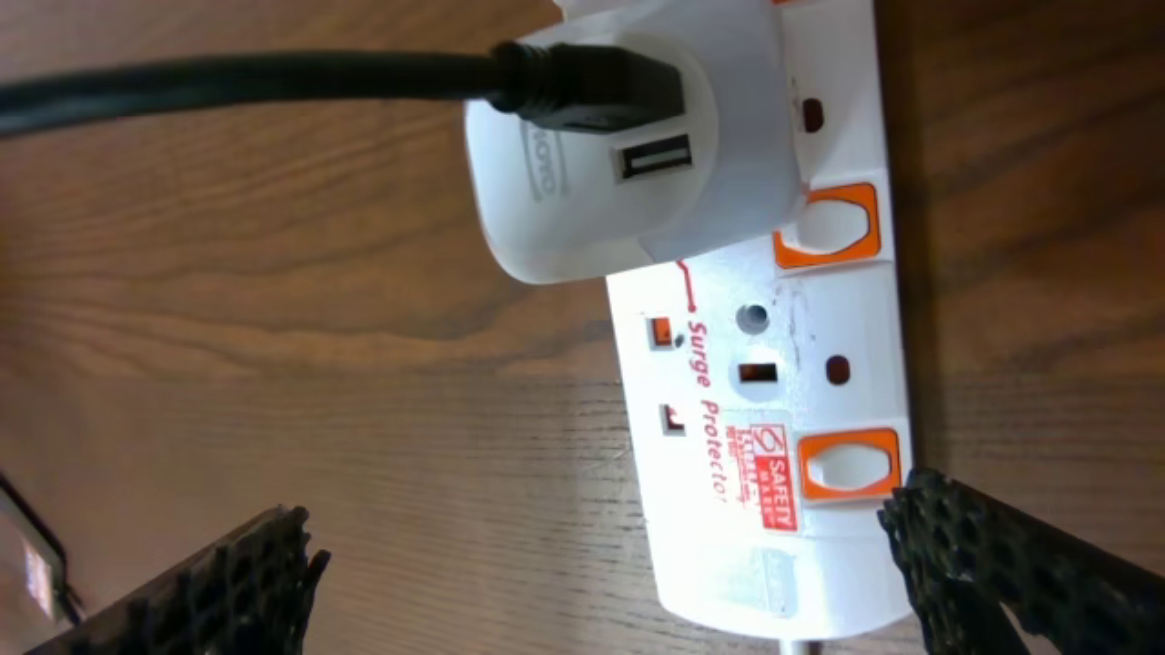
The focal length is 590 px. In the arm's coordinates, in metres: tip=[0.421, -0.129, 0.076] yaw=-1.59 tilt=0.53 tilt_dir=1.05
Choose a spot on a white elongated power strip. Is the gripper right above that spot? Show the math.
White elongated power strip: pixel (758, 326)
Going straight down, the gripper lands at: (689, 426)
Gap right in the image ≈ 0.015 m
Gap up in the image ≈ 0.026 m
Image right, in the arm's axes = (cos(yaw), sin(yaw)) = (cos(-1.59), sin(-1.59)) = (-0.019, -1.000)
Image up, in the arm's axes = (-sin(yaw), cos(yaw)) = (1.000, -0.019)
Move = gap right × image right + gap up × image up = 0.015 × (-0.019, -1.000) + 0.026 × (1.000, -0.019) = (0.026, -0.015) m
Target = tip + move = (0.421, -0.129) + (0.026, -0.015) = (0.447, -0.144) m
Length of the move = √(0.026² + (-0.015)²) = 0.030 m
Lined up (within 0.02 m)? 0.030 ≥ 0.02, so no
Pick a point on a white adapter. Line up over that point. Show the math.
White adapter: pixel (596, 202)
Going straight down, the gripper lands at: (689, 426)
Gap right in the image ≈ -0.009 m
Gap up in the image ≈ 0.054 m
Image right, in the arm's axes = (cos(yaw), sin(yaw)) = (cos(-1.59), sin(-1.59)) = (-0.019, -1.000)
Image up, in the arm's axes = (-sin(yaw), cos(yaw)) = (1.000, -0.019)
Move = gap right × image right + gap up × image up = -0.009 × (-0.019, -1.000) + 0.054 × (1.000, -0.019) = (0.054, 0.008) m
Target = tip + move = (0.421, -0.129) + (0.054, 0.008) = (0.475, -0.121) m
Length of the move = √(0.054² + 0.008²) = 0.055 m
Lined up before moving (within 0.02 m)? 0.055 ≥ 0.02, so no
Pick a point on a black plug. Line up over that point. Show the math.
Black plug: pixel (596, 90)
Going straight down, the gripper lands at: (689, 426)
Gap right in the image ≈ 0.004 m
Gap up in the image ≈ 0.068 m
Image right, in the arm's axes = (cos(yaw), sin(yaw)) = (cos(-1.59), sin(-1.59)) = (-0.019, -1.000)
Image up, in the arm's axes = (-sin(yaw), cos(yaw)) = (1.000, -0.019)
Move = gap right × image right + gap up × image up = 0.004 × (-0.019, -1.000) + 0.068 × (1.000, -0.019) = (0.068, -0.005) m
Target = tip + move = (0.421, -0.129) + (0.068, -0.005) = (0.489, -0.134) m
Length of the move = √(0.068² + (-0.005)²) = 0.068 m
Lined up before moving (within 0.02 m)? 0.068 ≥ 0.02, so no
